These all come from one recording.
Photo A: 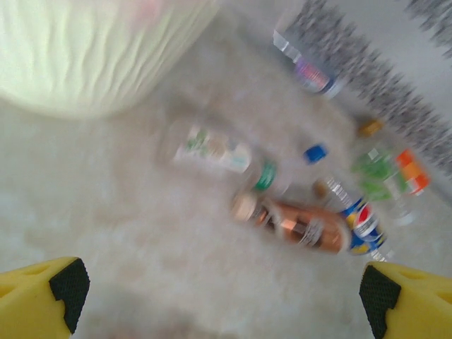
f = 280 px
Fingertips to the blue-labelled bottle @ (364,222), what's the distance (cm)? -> about 36.8 cm
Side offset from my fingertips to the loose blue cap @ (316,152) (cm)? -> 13.4 cm to the right
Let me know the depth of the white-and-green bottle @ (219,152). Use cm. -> about 29.8 cm
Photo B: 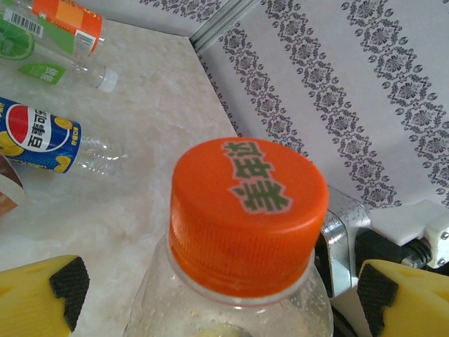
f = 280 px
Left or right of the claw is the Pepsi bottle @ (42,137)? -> left
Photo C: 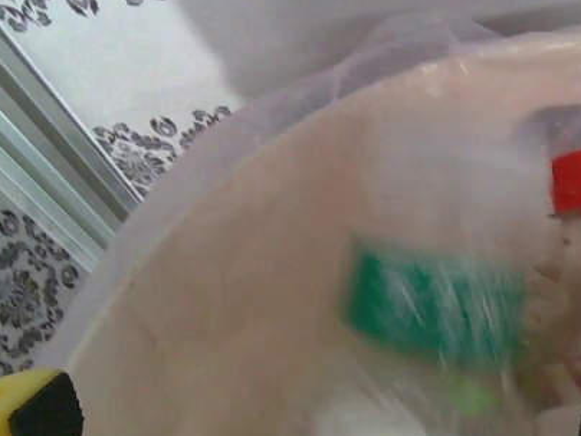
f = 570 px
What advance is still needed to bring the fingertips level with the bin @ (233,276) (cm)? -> about 7.8 cm
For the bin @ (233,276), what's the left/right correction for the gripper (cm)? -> 3.0 cm to the left
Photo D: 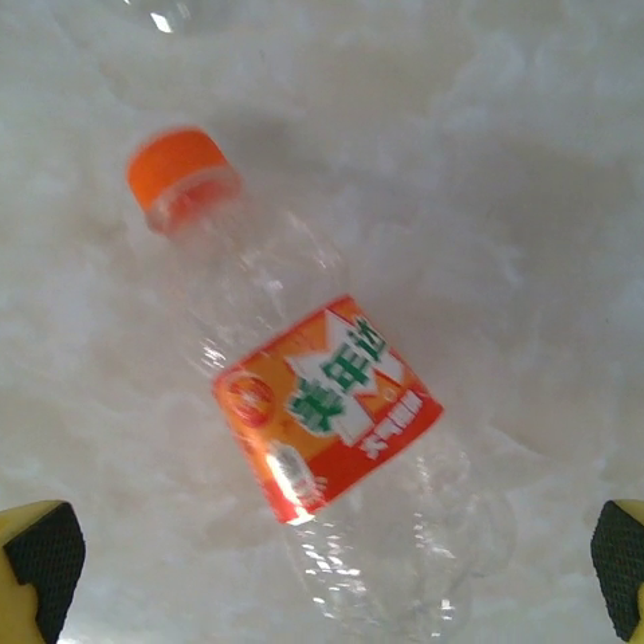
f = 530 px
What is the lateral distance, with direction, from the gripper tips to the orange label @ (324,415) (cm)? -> 0.4 cm to the left
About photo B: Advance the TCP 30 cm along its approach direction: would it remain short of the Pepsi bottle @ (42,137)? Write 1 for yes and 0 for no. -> 0
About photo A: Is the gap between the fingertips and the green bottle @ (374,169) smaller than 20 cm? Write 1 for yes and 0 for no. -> 0
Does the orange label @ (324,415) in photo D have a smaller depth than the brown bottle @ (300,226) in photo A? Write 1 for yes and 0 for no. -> 1
